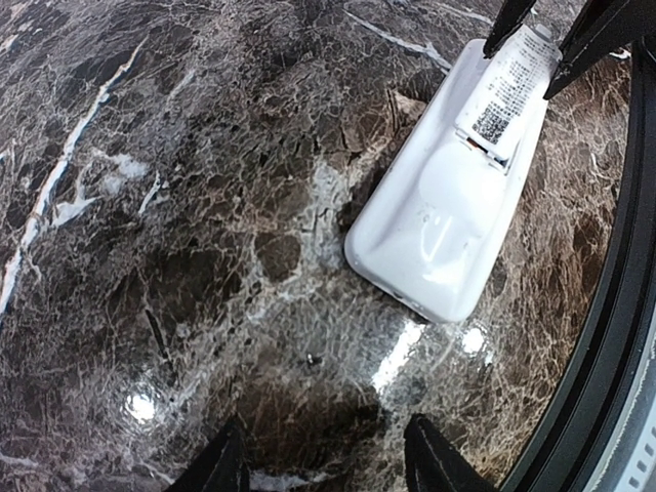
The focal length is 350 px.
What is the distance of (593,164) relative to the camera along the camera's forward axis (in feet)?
0.497

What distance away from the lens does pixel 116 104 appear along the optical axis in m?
0.121

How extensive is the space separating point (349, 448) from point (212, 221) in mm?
90

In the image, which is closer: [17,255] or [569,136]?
[17,255]

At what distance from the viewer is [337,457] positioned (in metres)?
0.070

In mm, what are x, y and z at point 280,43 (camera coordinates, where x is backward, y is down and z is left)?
(-137, -90, 17)

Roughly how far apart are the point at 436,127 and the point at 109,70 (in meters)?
0.141

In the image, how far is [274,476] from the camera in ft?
0.330

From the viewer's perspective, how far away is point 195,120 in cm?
12.4

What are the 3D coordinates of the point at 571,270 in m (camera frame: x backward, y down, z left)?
(-0.134, 0.010, -0.117)

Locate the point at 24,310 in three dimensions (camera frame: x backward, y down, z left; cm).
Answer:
(-9.9, 2.4, 11.1)

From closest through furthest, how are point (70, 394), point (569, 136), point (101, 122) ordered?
point (70, 394), point (101, 122), point (569, 136)

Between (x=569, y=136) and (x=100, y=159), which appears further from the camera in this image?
(x=569, y=136)

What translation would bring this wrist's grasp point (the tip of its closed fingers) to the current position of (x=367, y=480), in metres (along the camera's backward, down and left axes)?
(-0.012, 0.028, -0.014)

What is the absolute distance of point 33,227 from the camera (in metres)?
0.106

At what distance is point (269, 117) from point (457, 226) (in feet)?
0.261

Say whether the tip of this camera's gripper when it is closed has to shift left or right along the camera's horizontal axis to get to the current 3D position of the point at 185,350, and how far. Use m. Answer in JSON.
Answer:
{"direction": "left", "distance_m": 0.046}

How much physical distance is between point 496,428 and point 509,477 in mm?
26

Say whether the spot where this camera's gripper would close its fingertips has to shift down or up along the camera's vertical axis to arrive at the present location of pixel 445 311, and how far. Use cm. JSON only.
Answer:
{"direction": "up", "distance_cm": 3.4}

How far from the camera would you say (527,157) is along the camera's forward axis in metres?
0.116

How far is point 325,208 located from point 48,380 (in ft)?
0.398

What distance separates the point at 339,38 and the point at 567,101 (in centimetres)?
13.8

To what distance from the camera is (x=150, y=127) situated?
121mm

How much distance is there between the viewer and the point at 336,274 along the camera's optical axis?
11.9 cm

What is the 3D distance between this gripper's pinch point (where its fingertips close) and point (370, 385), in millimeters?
26

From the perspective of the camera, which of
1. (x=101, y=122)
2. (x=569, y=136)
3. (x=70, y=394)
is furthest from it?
(x=569, y=136)
